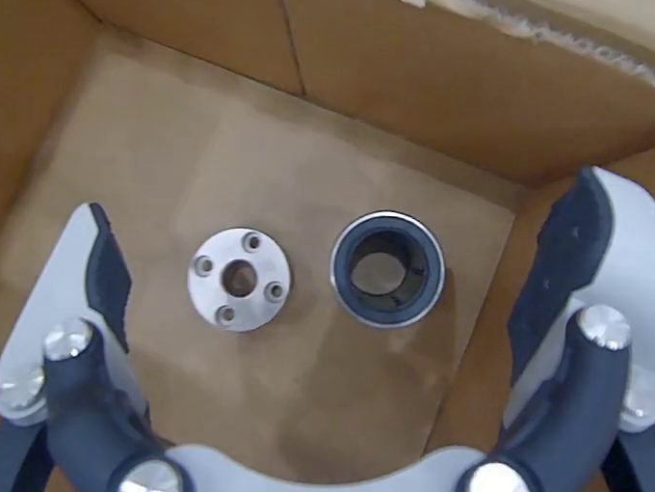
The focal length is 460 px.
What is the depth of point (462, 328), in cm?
26.3
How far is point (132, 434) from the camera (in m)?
0.067
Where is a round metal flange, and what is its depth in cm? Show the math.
Pixel: (240, 271)
Endpoints: (239, 228), (239, 331)
Apparent size = 331 − 228 = 103 px
Real size ≈ 5.5 cm
Depth = focal length × real size ÷ apparent size = 460 × 5.5 ÷ 103 = 24.6 cm
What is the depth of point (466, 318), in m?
0.264
